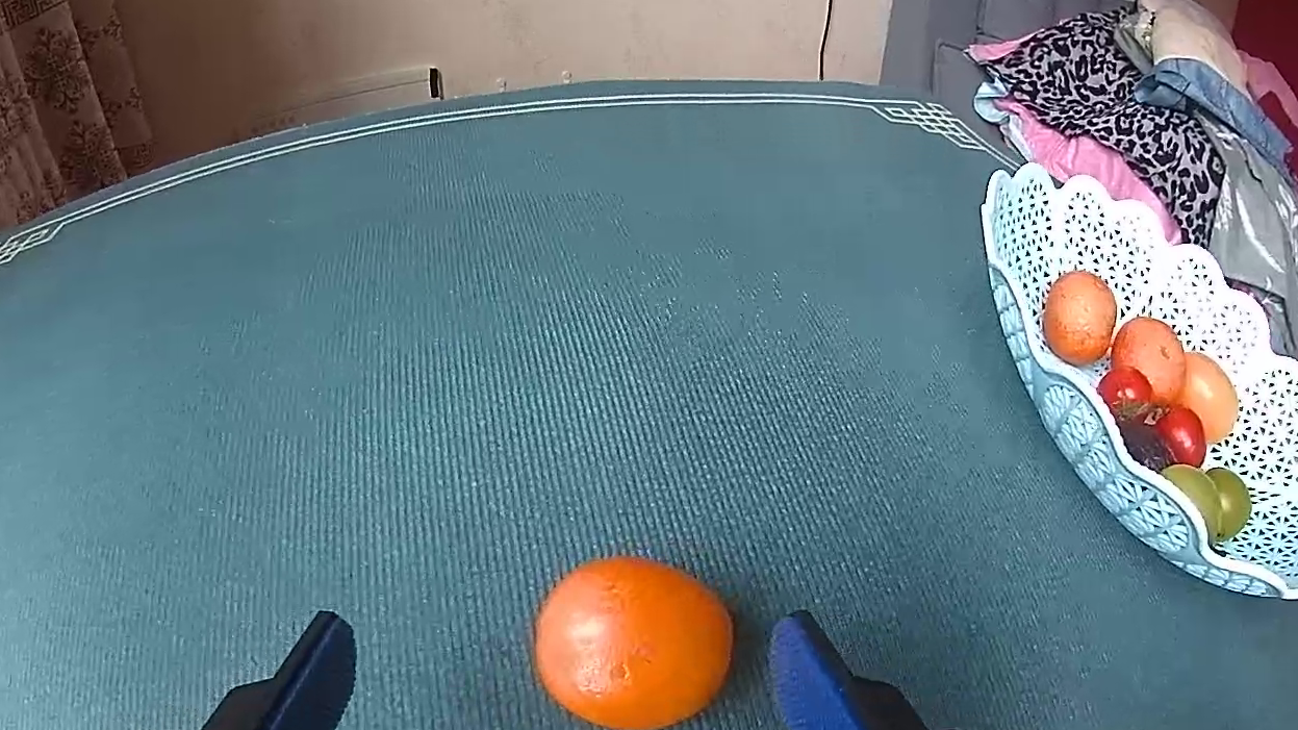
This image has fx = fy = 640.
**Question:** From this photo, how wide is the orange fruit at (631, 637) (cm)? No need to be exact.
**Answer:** Looks like 4 cm.

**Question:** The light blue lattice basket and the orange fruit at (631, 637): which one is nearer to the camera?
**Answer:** The orange fruit is closer.

